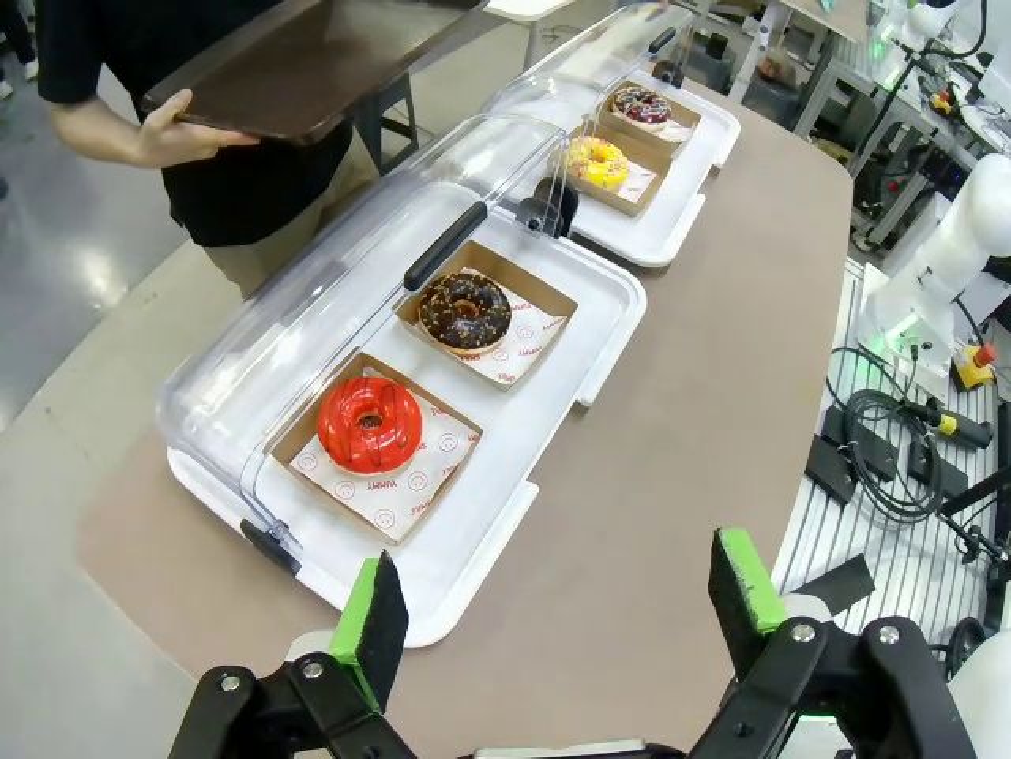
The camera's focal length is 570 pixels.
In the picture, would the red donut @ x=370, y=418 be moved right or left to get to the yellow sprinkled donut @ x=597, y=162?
Right.
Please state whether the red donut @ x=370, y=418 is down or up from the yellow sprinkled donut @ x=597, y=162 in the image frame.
Down.
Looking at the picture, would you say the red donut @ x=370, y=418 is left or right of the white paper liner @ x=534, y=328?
Left.
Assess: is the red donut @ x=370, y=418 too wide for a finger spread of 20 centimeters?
No.
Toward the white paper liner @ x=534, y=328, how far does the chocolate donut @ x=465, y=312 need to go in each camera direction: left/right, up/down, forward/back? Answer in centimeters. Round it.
Right by 7 centimeters, down by 1 centimeter, forward by 2 centimeters.
